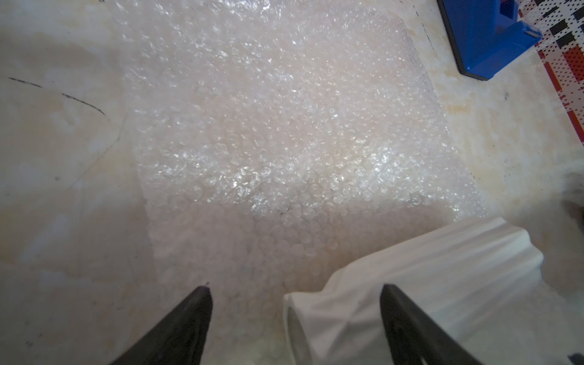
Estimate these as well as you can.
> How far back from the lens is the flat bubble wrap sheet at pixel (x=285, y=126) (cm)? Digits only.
16.6
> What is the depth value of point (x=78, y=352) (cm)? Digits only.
9.7
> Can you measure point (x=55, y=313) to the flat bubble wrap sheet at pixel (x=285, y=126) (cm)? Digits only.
16.2
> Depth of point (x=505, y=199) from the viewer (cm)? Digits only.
25.1
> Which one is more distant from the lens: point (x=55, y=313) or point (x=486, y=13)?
point (x=486, y=13)
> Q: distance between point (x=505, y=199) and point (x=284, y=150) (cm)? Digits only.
28.6
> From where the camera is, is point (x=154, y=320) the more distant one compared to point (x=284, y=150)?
No.
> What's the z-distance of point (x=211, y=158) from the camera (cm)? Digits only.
14.0
